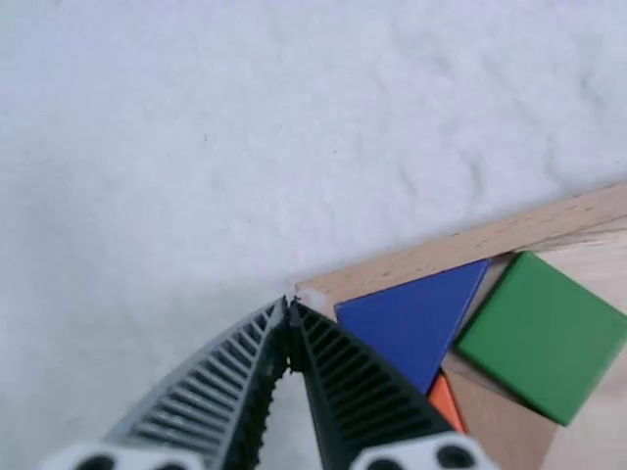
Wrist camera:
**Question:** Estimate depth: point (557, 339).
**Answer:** About 123 millimetres.

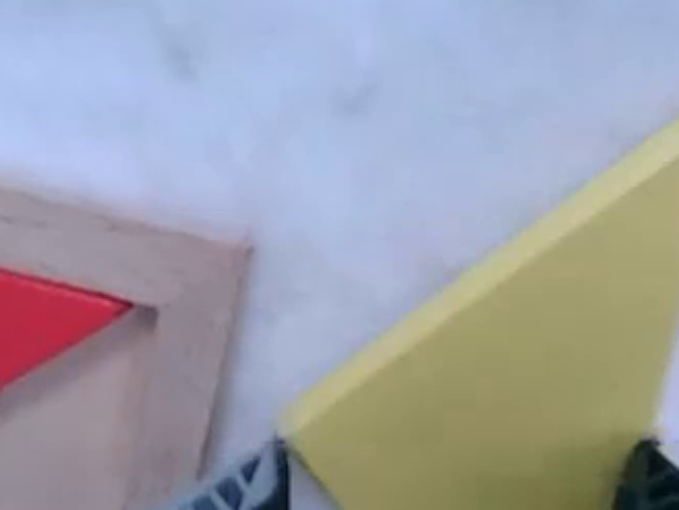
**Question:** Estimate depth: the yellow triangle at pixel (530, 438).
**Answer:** About 118 millimetres.

